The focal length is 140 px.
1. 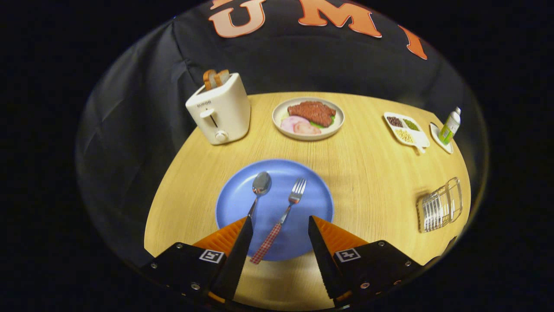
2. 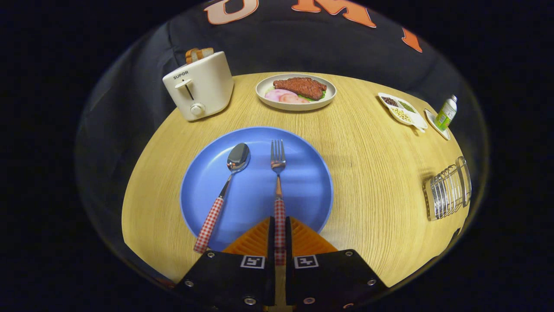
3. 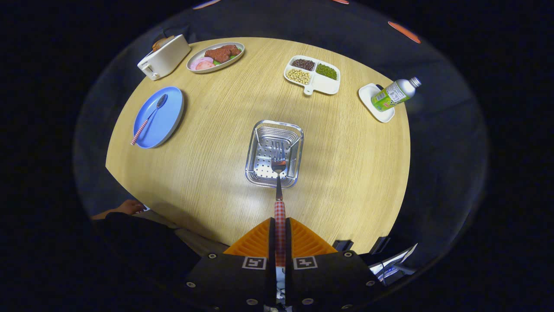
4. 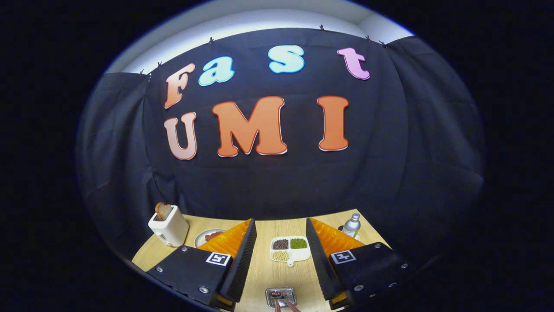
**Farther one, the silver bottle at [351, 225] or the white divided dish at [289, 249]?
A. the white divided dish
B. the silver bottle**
A

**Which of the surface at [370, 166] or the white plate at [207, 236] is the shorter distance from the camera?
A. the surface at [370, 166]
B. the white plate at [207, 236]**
B

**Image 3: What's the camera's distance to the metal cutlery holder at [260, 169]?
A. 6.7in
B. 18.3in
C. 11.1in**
C

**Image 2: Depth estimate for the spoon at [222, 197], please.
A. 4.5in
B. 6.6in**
B

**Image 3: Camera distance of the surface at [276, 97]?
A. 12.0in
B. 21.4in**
A

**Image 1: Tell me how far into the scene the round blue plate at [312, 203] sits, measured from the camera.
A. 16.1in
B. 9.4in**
B

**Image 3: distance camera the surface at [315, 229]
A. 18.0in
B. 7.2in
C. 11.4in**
C

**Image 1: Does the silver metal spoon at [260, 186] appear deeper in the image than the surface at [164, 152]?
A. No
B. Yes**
A

